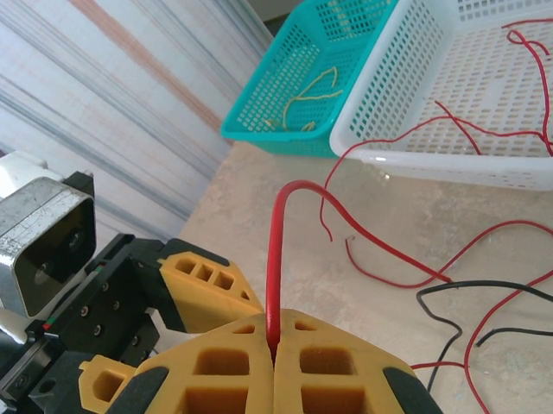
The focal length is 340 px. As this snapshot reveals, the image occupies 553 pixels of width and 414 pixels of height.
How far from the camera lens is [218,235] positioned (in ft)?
2.15

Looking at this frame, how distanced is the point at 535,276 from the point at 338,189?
10.67 inches

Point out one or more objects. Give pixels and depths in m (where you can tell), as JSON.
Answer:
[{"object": "white basket", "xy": [449, 169], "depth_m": 0.322}, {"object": "red cable", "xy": [276, 250]}]

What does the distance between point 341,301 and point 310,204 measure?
0.17 m

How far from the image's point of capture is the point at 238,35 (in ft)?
2.72

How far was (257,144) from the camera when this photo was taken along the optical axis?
1.976ft

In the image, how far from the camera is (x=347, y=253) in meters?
0.46

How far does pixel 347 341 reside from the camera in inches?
2.90

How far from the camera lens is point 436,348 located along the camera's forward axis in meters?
0.34

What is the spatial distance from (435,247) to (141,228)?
59.9cm

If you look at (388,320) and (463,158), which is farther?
(388,320)

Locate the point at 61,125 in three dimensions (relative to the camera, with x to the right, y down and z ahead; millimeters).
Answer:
(-392, -147, 622)

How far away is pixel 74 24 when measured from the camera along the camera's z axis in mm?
608

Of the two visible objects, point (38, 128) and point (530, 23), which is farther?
point (38, 128)

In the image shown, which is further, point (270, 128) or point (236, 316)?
point (270, 128)

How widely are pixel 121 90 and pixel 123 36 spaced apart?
0.10m

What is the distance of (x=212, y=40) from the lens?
30.99 inches

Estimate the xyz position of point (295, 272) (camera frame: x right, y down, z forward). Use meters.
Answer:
(0.030, 0.098, 0.497)
